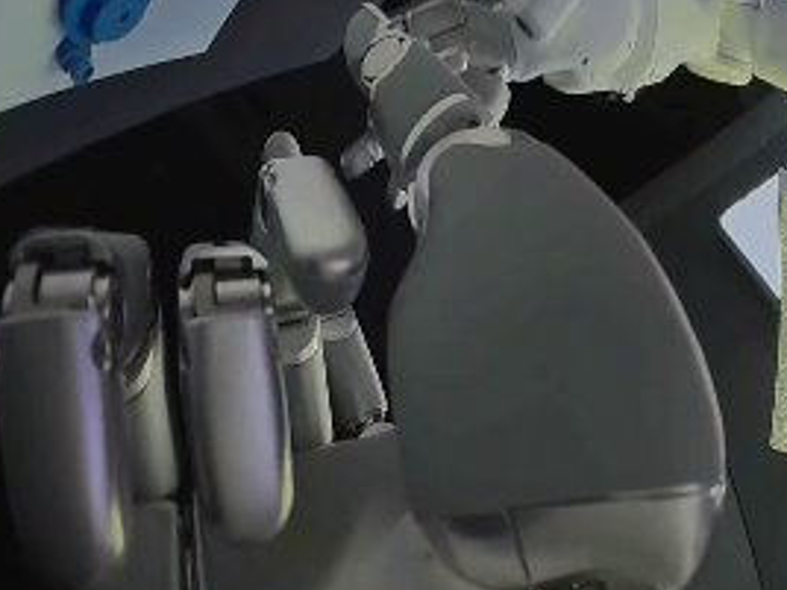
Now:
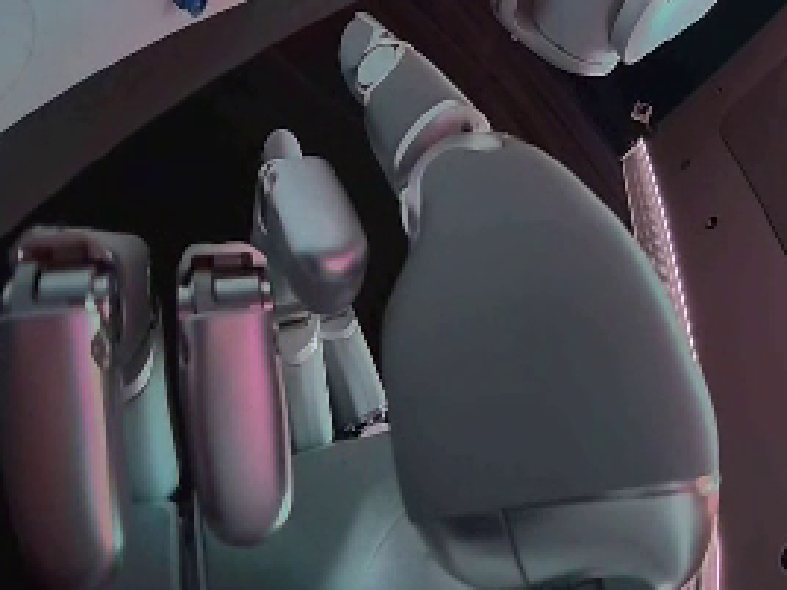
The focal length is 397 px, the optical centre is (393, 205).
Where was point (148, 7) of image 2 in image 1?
[27, 66]
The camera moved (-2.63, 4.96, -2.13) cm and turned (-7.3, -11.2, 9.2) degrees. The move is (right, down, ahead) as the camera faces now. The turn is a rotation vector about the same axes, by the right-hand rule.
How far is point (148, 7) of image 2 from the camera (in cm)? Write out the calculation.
In image 1: (27, 66)
Lens distortion: too large to triangulate
Depth by eye ≈ 22.5 cm
